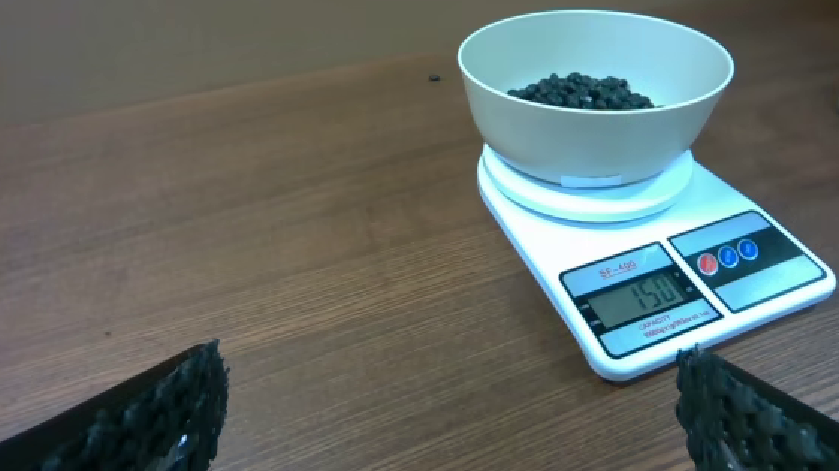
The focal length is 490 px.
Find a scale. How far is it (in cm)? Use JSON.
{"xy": [669, 268], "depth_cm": 27.0}
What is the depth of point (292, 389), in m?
0.245
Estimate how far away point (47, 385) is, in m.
0.253
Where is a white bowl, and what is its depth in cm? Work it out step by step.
Pixel: (579, 148)
Opposite edges: (468, 98), (718, 98)
Span in pixels = 718 - 468 = 250 px
True span ≈ 13.7 cm
Distance = focal length × true span / span in pixels = 490 × 13.7 / 250 = 26.9 cm
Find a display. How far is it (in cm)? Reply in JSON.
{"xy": [649, 293], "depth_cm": 26.0}
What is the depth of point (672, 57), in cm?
34.3
